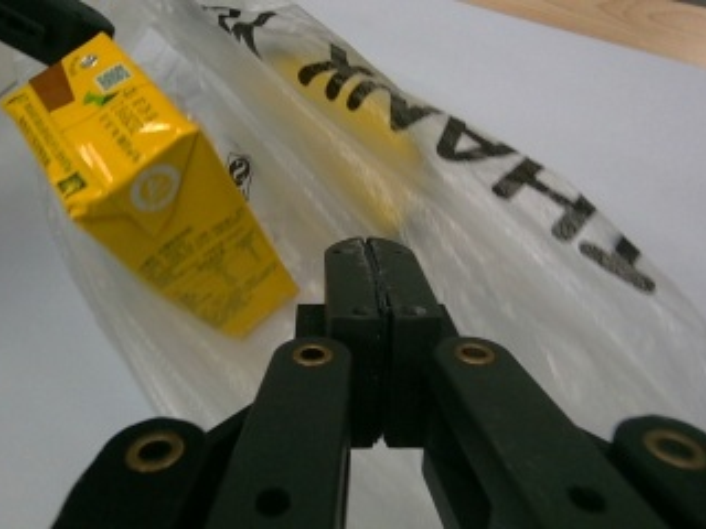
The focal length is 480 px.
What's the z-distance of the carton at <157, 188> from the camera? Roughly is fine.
13 centimetres.
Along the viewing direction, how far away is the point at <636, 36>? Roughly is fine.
29 centimetres.
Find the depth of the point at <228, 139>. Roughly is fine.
25 centimetres.
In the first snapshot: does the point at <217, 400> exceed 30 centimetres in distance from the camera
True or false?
False.
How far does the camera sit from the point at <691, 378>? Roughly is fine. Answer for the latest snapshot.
17 centimetres.
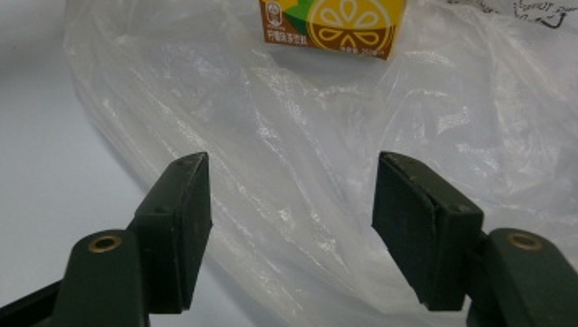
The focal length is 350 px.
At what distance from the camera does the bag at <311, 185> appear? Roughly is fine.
16 centimetres.
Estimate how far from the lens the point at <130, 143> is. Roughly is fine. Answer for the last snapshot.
19 centimetres.
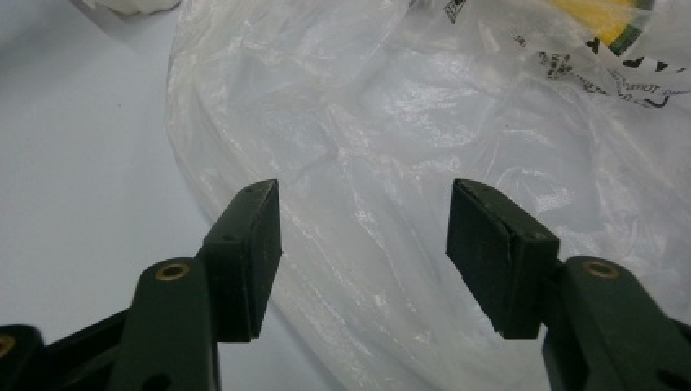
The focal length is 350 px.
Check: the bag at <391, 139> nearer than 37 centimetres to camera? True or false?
True.
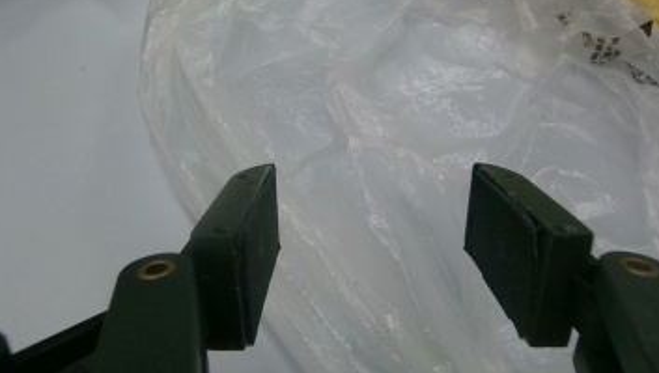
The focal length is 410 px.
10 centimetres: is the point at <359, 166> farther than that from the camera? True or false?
True.
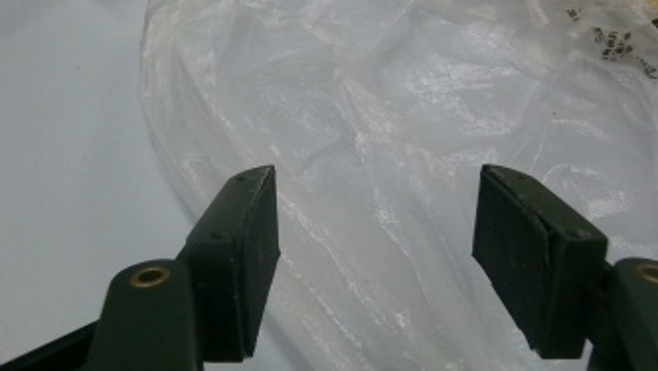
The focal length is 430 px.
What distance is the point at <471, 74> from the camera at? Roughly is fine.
20 centimetres.
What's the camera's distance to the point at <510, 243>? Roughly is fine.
9 centimetres.
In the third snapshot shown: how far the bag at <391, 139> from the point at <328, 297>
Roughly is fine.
9 centimetres.
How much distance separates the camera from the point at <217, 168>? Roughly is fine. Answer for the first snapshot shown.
14 centimetres.
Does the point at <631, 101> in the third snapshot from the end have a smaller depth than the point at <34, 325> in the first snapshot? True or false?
True.
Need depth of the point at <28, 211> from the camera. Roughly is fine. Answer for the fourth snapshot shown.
21 centimetres.
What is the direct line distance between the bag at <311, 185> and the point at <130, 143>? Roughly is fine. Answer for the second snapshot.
10 centimetres.
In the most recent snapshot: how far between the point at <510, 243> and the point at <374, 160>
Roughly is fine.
10 centimetres.
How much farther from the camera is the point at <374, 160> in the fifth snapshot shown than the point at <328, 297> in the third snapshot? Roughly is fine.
3 centimetres.
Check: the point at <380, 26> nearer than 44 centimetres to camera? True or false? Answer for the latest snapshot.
True.
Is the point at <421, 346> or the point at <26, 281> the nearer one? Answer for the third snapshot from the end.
The point at <421, 346>.
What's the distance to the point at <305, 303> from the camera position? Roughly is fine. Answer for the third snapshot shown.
16 centimetres.
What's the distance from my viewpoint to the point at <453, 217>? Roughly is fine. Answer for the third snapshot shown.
10 centimetres.
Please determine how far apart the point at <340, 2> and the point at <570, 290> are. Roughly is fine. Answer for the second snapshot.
14 centimetres.
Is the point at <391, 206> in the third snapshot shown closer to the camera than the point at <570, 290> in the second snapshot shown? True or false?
False.
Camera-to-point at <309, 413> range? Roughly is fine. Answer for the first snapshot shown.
6 centimetres.
